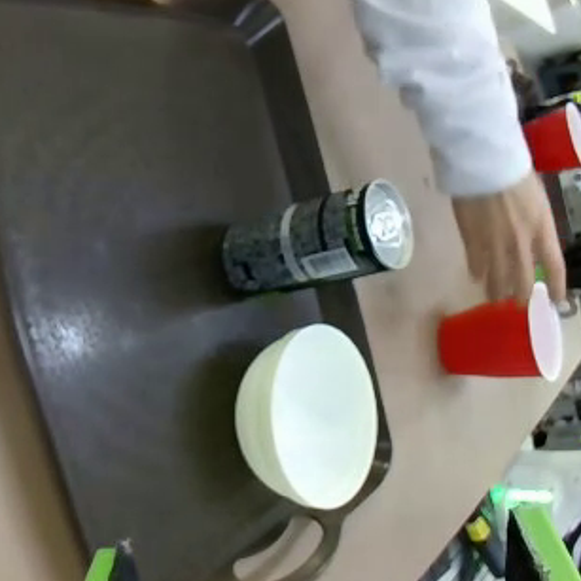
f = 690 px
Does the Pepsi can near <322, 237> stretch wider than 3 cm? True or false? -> true
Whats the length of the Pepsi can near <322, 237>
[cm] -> around 12.0 cm
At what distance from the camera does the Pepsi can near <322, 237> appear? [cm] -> It's about 37.5 cm away.
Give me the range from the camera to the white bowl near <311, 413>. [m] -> It's 0.405 m away.
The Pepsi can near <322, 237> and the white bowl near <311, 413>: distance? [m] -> I get 0.107 m.
